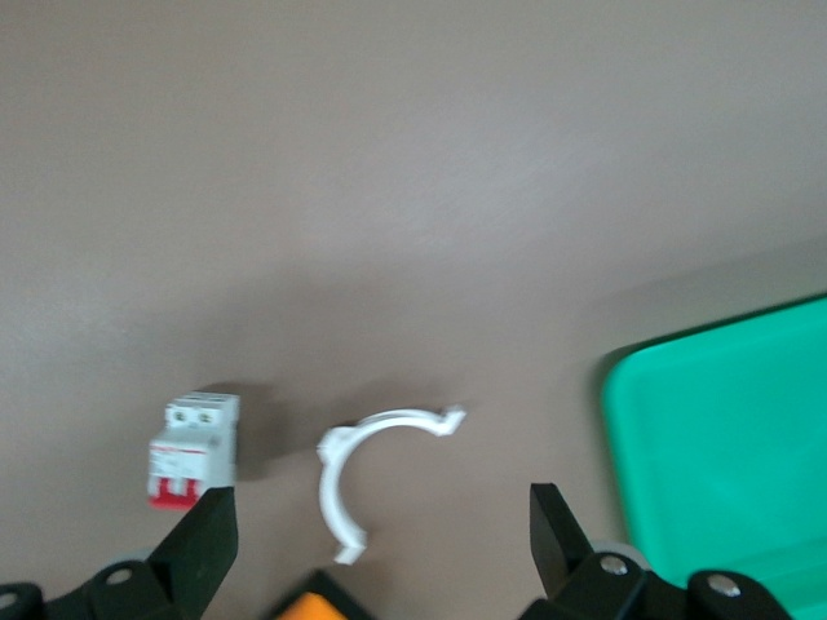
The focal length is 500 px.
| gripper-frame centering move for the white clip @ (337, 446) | Left by 5 cm, down by 7 cm |
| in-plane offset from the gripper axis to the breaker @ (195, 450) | Left by 14 cm, down by 5 cm |
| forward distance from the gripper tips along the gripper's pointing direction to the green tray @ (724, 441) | 24 cm |
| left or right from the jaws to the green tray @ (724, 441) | Right |
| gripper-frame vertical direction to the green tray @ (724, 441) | Down |
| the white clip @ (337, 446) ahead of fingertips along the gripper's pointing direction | 22 cm |
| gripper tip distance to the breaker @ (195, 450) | 23 cm |
